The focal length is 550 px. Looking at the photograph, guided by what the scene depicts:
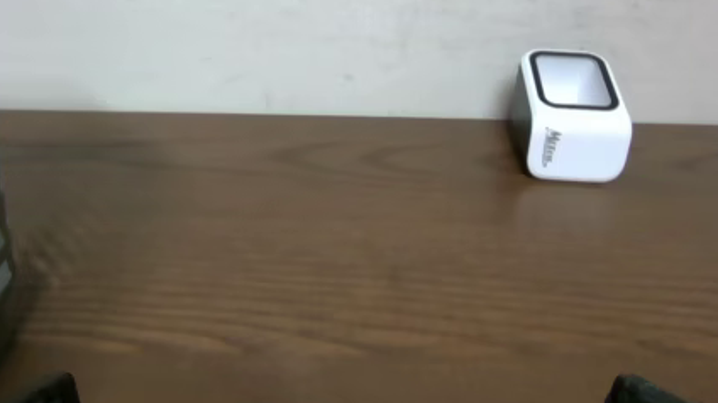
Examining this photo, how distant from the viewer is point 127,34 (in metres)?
0.569

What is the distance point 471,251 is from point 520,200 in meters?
0.093

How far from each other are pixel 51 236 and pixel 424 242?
0.282 m

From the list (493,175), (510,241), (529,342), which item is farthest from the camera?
(493,175)

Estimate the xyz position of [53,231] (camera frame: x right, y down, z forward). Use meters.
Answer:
(-0.234, 0.023, 0.409)

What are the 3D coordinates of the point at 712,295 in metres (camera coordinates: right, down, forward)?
(0.242, 0.065, 0.383)

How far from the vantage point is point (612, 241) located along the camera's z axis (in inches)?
17.03

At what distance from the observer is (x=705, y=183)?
51.9 centimetres

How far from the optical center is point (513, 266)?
1.312 feet

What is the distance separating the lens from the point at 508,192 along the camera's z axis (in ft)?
1.603

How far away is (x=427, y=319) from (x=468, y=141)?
269 mm

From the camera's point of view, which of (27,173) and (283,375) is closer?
(283,375)

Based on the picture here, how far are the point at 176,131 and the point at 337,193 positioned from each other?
0.676ft

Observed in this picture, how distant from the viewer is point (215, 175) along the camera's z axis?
49.3 centimetres

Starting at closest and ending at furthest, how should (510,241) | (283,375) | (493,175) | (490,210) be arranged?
(283,375) < (510,241) < (490,210) < (493,175)

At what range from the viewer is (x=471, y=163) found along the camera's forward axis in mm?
532

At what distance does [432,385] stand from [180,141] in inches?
14.36

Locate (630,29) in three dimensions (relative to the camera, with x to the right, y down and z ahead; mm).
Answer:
(282, -179, 582)

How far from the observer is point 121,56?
580mm

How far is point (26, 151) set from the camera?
1.696ft

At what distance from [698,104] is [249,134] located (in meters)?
0.500

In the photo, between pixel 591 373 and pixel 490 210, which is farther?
pixel 490 210

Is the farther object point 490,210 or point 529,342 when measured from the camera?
point 490,210
